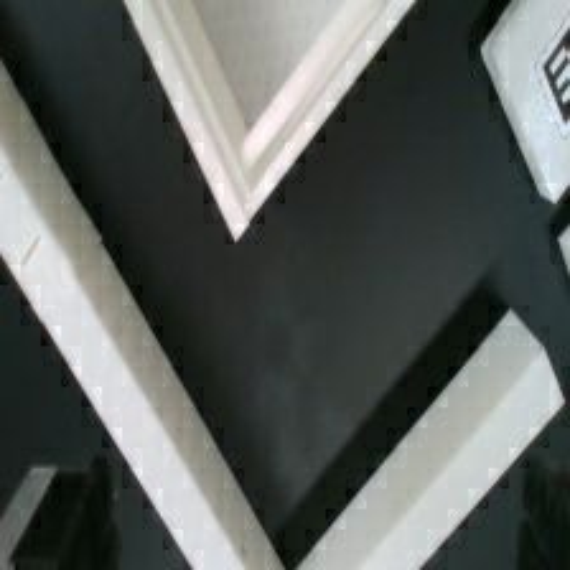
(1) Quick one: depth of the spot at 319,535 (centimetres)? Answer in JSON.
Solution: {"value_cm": 23.4}
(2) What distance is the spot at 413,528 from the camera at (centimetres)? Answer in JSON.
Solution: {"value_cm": 19.8}
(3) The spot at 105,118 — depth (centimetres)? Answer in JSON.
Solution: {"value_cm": 19.2}
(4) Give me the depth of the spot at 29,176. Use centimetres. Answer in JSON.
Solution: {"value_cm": 17.2}
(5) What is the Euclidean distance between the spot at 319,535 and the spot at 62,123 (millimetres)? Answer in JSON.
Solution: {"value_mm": 182}
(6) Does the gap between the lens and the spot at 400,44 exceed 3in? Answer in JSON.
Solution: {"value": true}
